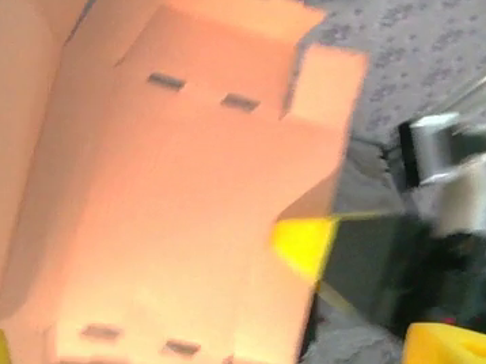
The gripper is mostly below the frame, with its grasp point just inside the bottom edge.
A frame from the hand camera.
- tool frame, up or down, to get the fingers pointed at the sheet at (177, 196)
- down
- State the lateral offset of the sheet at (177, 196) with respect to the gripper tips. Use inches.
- 0.6 inches to the left
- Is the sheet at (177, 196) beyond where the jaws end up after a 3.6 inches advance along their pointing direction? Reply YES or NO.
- YES
